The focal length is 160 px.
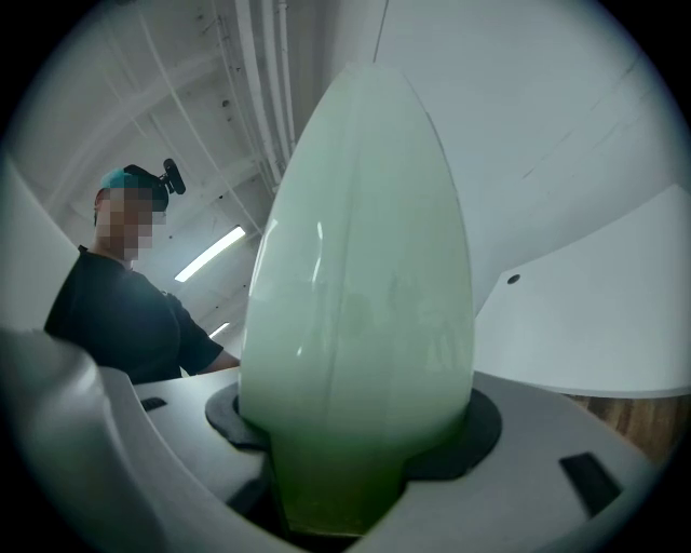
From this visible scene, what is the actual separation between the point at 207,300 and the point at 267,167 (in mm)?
3344

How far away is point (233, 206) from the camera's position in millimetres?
2195

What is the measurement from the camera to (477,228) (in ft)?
2.745

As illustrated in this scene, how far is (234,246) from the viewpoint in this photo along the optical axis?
2.774 m

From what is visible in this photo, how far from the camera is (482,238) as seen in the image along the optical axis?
848mm

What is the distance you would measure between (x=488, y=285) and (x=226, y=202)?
10.923 feet

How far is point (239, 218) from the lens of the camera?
2.422 m

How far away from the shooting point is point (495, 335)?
41.6 centimetres

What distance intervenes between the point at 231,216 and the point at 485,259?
3.291 m

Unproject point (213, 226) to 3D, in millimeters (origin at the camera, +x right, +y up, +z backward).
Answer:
(-2191, 820, -2155)

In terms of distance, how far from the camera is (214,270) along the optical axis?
2.779 metres

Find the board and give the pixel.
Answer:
(362, 282)

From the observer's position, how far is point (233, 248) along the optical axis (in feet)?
9.176

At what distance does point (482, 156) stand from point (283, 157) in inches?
66.55

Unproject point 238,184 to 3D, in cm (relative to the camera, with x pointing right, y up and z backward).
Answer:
(-164.7, 138.7, -198.6)
